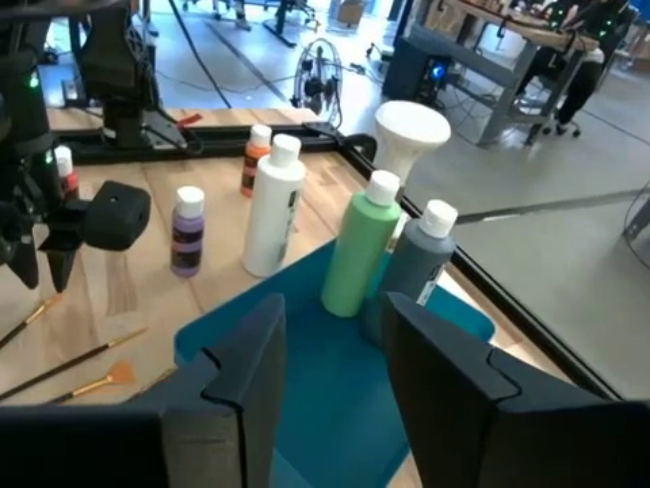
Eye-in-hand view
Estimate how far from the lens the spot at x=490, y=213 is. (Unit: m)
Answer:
2.60 m
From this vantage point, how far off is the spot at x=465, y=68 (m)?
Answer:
3.63 m
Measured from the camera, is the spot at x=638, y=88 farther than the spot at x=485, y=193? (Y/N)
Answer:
Y
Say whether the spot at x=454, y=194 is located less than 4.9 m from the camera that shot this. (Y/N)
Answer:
Y
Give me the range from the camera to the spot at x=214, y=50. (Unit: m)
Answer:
3.64 m
